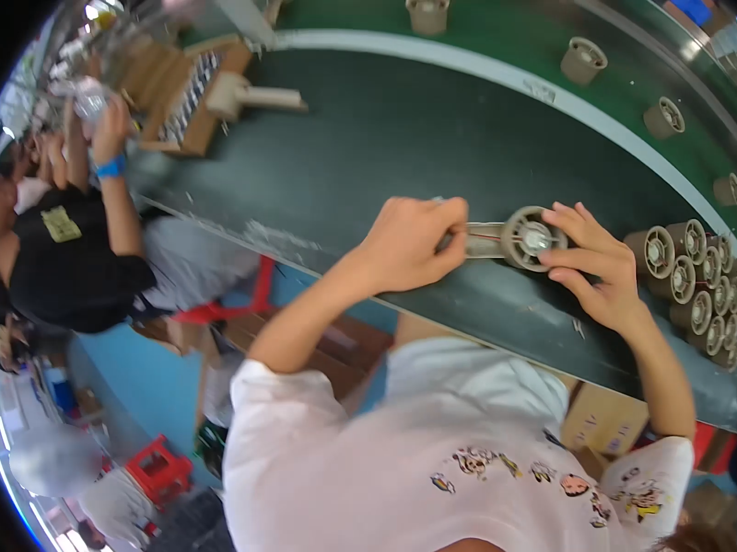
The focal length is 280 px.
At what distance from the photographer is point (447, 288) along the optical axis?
0.938ft

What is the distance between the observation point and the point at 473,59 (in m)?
0.268

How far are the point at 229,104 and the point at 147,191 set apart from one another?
24.3 centimetres

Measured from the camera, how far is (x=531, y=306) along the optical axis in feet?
0.865

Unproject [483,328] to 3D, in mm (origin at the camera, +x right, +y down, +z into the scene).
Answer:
(121, 55, 278)

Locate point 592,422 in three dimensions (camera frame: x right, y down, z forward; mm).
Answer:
(587, 387, 500)

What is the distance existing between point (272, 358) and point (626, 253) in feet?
1.197

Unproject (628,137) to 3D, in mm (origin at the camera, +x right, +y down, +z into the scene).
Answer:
(354, -202, 231)

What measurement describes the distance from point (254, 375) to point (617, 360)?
0.446 m

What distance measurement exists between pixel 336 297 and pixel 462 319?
133 mm

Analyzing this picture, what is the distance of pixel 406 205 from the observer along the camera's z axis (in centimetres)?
21.8

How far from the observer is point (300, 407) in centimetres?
26.1

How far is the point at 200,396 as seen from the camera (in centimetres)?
55.5

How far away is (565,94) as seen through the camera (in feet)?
0.802

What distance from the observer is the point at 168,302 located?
0.581 m

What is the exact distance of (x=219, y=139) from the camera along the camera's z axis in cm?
34.8
